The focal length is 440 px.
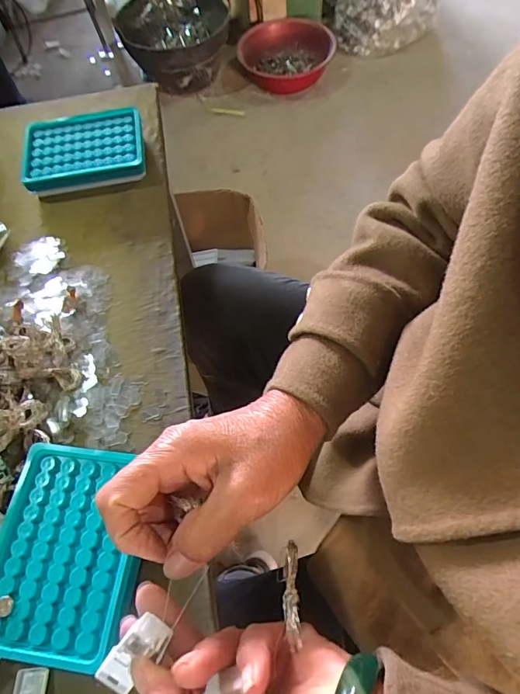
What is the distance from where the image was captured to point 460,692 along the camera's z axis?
184mm

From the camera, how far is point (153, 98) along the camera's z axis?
1.771ft

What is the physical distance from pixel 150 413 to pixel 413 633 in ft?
0.975

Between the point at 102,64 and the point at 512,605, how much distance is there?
2186mm

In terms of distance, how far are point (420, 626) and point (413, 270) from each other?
307 millimetres

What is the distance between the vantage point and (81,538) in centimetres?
29.7

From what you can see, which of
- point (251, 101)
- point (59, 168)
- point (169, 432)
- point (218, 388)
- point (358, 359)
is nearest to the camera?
point (169, 432)

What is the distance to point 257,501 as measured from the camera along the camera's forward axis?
0.219 metres

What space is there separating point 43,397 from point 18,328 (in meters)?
0.067

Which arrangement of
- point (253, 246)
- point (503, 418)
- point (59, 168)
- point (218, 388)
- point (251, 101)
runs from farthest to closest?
1. point (251, 101)
2. point (253, 246)
3. point (218, 388)
4. point (59, 168)
5. point (503, 418)

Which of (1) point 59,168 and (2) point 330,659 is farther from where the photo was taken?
(1) point 59,168

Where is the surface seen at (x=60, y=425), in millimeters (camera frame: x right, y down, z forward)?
(-165, 64, 360)

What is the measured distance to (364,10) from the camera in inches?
60.88

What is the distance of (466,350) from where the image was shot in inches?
7.22

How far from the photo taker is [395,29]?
1.594m

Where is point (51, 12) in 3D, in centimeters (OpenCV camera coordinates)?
(-88.7, -142.5, 185.5)

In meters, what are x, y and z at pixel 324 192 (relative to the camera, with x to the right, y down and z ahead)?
(0.216, -0.521, 1.474)

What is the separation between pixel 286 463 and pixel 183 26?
1.966 meters

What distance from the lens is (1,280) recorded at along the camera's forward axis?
42.8 cm

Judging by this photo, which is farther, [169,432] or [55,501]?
[55,501]

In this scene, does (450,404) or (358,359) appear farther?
(358,359)

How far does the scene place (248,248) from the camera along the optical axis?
3.913 feet

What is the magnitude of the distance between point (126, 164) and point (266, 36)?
4.932 feet
